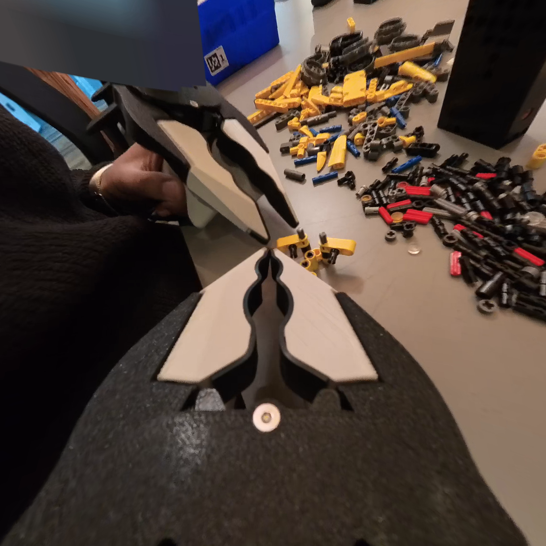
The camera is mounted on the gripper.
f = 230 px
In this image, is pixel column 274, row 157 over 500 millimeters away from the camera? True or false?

false

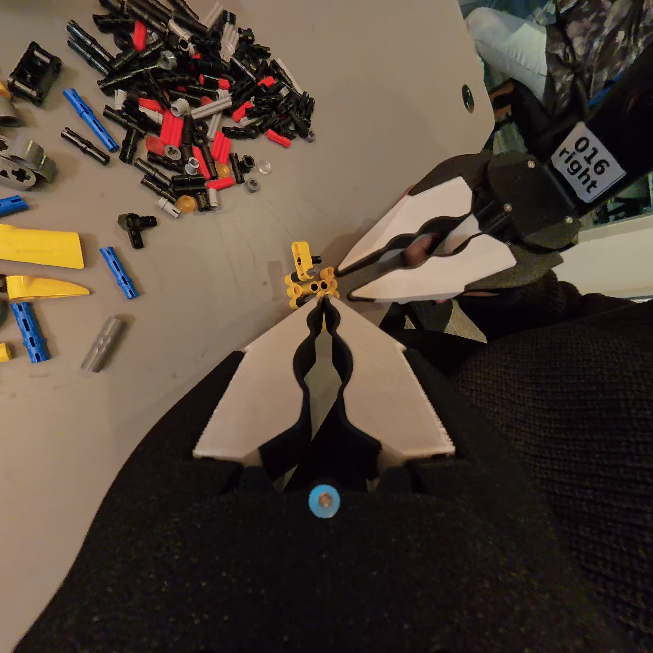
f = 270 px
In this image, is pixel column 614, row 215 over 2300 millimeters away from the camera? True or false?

true

